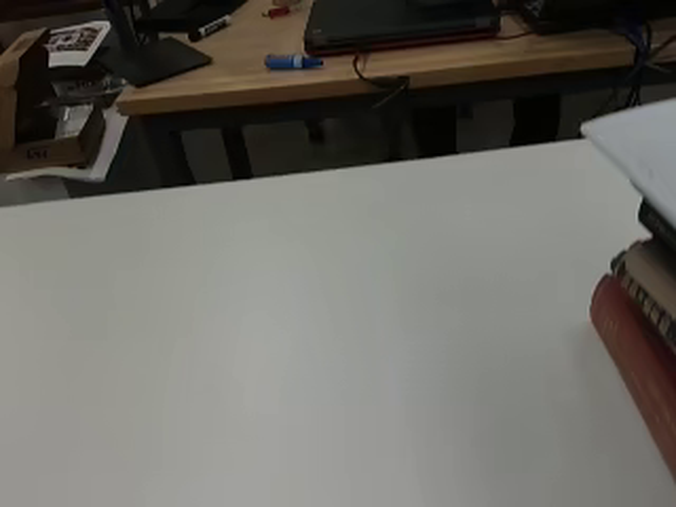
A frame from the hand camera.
What's the depth of the spot at pixel 425,432 in this frame, in m? Answer in a sentence.
It's roughly 0.41 meters from the lens.

How much further away from here is the spot at pixel 153,22 than the spot at pixel 127,444, in m? Answer in a sentence.
The spot at pixel 153,22 sits 1.00 meters further back.

In this photo, does the spot at pixel 366,151 lie less than 5 meters from the point the shot was taken from? Answer yes or no.
yes

Estimate how far from the lens the spot at pixel 94,140 is. Answer in m. Tell me briefly.
Maybe 1.44 meters.

How far away from the viewer does the spot at pixel 180,47 sit, in m? Tell me briefly.
About 1.31 meters from the camera.

What's the depth of the spot at pixel 634,129 in this frame, in m? Tell me briefly.
Roughly 0.35 meters from the viewpoint.

